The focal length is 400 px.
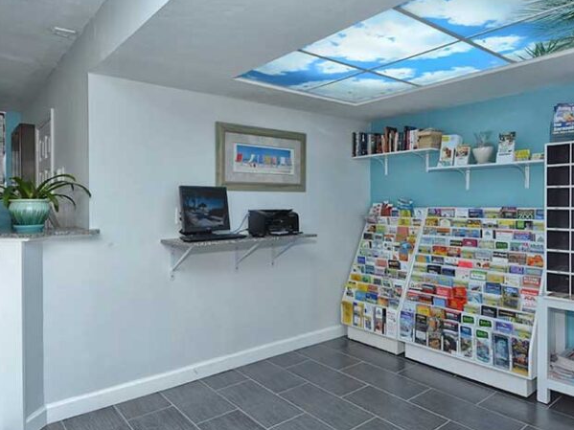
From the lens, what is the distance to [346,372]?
10.9ft

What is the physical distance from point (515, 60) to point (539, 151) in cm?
89

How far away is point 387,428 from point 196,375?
1472 millimetres

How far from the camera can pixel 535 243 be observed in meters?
3.11

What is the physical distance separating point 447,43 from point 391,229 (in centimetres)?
202

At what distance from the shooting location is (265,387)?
3021 mm

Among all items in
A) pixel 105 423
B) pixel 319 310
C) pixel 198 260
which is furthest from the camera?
pixel 319 310

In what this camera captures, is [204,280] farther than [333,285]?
No

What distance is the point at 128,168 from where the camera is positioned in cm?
280

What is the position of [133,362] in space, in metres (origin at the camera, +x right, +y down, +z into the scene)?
(-1.09, 1.05, 2.83)

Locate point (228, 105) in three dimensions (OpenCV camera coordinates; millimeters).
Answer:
(-485, -902, 3329)

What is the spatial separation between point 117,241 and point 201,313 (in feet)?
2.92

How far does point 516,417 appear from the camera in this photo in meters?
2.62

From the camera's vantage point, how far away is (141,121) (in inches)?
112

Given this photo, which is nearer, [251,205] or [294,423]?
[294,423]

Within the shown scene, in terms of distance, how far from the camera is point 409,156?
13.4ft

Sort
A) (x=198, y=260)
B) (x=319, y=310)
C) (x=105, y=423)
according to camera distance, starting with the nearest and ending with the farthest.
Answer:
(x=105, y=423)
(x=198, y=260)
(x=319, y=310)

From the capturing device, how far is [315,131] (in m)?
3.96

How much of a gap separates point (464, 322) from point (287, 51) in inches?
96.0

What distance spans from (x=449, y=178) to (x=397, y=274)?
1.01 m

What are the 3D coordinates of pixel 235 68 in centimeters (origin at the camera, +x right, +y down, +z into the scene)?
(-33, -94, 258)

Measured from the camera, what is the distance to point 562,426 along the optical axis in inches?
98.6

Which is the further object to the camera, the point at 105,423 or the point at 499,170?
the point at 499,170
